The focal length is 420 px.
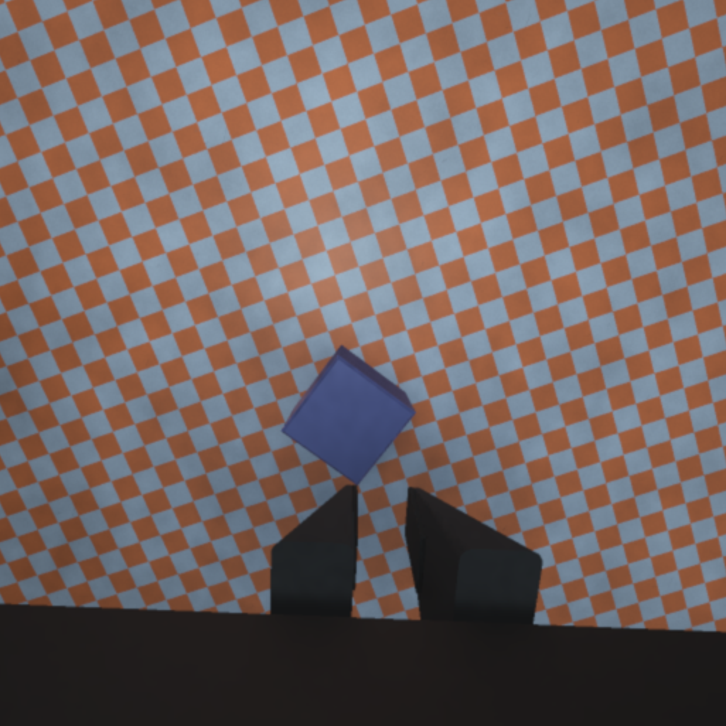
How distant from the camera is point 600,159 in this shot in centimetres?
23.6

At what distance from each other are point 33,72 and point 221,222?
124 mm

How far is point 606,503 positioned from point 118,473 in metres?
0.30

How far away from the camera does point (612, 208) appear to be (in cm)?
24.0

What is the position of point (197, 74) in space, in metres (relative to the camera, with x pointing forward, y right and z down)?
(0.226, -0.089, -0.155)

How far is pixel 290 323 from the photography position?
24.7 cm

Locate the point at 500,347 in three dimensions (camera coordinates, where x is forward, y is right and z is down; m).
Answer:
(0.252, 0.081, -0.009)

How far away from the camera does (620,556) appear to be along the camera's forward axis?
274 millimetres

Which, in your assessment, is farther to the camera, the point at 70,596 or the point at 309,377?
the point at 70,596

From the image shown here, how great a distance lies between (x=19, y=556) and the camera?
0.879ft

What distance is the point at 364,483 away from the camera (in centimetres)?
26.4

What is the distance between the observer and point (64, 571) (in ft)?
0.89

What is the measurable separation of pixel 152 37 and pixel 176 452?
23.0 centimetres

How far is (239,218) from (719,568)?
0.37 meters

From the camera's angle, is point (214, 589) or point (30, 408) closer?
point (30, 408)

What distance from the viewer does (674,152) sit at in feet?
0.78
